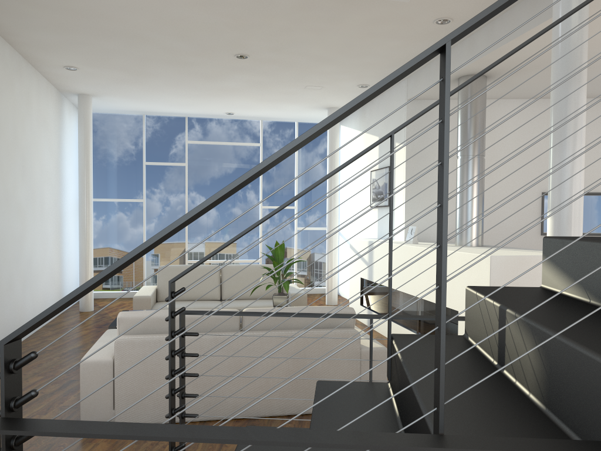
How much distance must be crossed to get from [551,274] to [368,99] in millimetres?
1086

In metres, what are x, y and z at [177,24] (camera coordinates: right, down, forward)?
(-0.86, -1.50, 3.65)

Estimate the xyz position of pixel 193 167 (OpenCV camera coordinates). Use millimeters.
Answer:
(-1444, -971, 7014)

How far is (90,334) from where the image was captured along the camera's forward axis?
4.68 meters

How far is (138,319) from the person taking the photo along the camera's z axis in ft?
8.74

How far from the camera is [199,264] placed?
1.75 metres

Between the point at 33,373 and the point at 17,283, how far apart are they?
1.09 metres

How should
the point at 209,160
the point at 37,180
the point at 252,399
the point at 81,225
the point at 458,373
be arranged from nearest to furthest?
the point at 458,373
the point at 252,399
the point at 37,180
the point at 81,225
the point at 209,160

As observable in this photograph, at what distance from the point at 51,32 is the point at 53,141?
1788mm

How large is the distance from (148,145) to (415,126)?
3652 millimetres

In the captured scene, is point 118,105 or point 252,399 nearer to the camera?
point 252,399

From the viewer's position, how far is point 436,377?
0.85 meters

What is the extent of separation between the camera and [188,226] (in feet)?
23.1

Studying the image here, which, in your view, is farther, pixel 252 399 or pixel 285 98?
pixel 285 98

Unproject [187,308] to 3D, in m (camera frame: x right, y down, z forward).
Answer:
(-1.04, 0.64, 4.77)

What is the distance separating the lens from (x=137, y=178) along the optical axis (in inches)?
271

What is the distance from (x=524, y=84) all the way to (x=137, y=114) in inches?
185

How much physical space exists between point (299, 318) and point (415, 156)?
2.74m

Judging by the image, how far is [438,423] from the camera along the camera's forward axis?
0.84m

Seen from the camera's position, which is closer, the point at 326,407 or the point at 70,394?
the point at 326,407

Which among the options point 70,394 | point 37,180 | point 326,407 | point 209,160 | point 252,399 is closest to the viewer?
point 326,407

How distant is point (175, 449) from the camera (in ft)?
5.87

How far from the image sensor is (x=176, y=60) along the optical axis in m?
4.48
